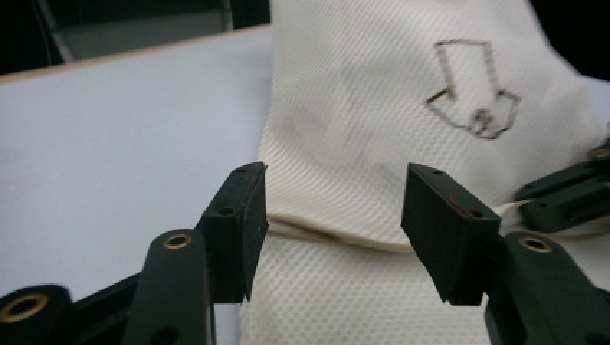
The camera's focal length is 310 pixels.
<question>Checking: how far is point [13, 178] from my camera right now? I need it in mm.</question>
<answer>206</answer>
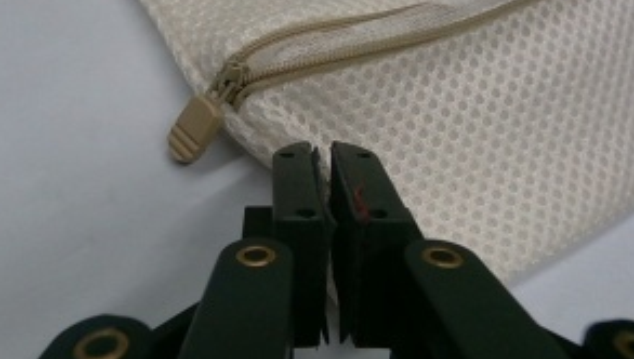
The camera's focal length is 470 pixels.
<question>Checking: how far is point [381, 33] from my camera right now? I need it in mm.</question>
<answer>132</answer>
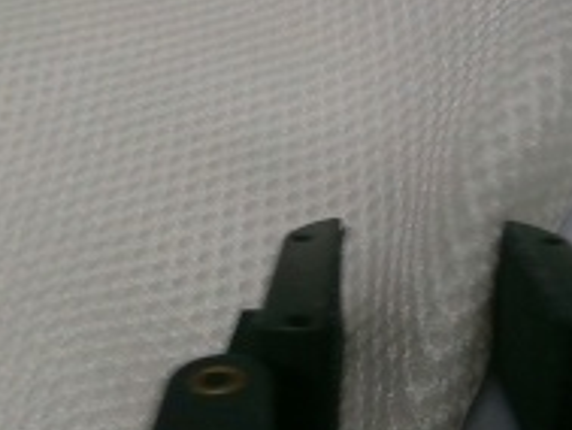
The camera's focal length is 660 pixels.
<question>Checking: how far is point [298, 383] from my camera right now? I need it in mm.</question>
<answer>75</answer>
